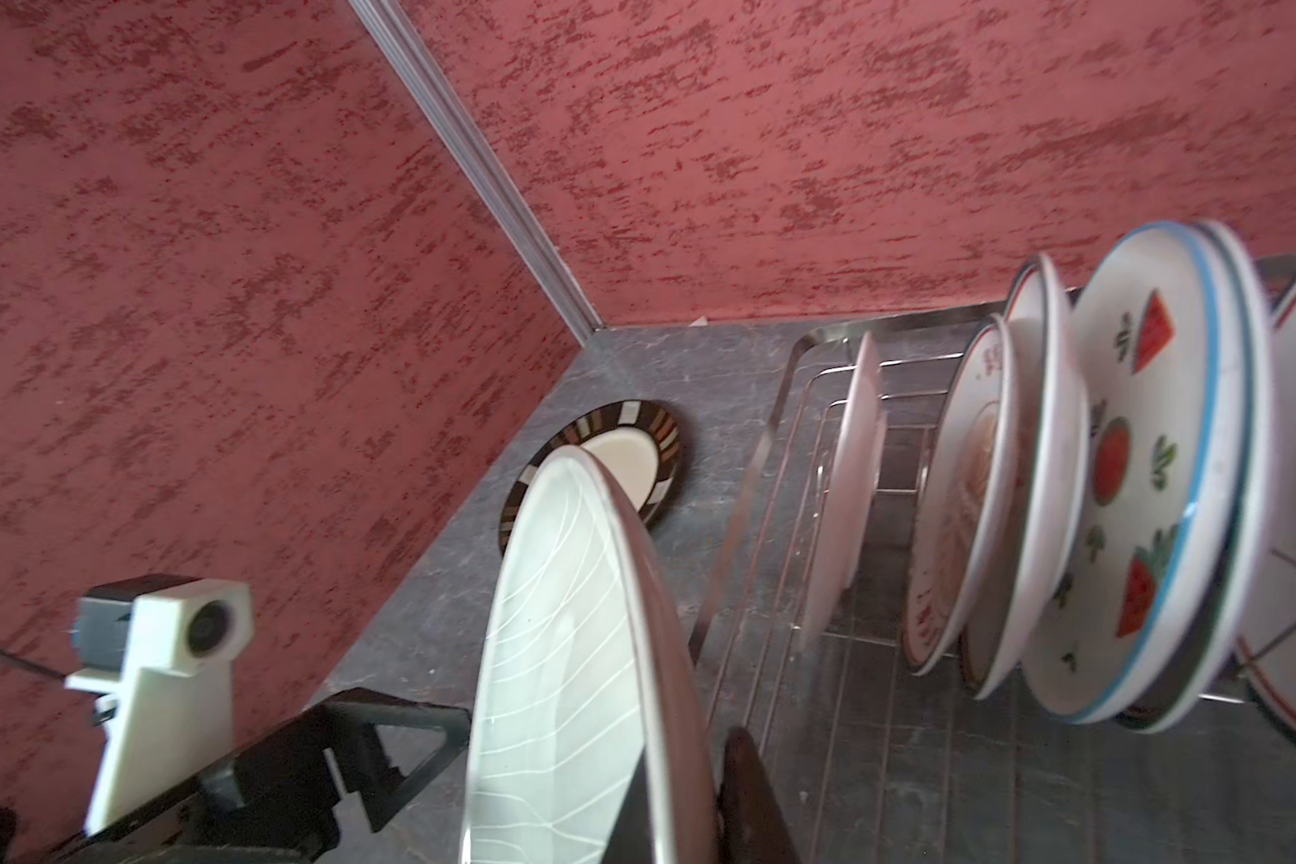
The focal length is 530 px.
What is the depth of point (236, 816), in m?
0.224
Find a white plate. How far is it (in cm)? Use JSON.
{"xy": [1154, 330], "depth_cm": 22.6}
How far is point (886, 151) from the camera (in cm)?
46.2
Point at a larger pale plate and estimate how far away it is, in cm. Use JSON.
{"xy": [585, 679], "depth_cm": 16.5}
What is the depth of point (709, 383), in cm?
62.3
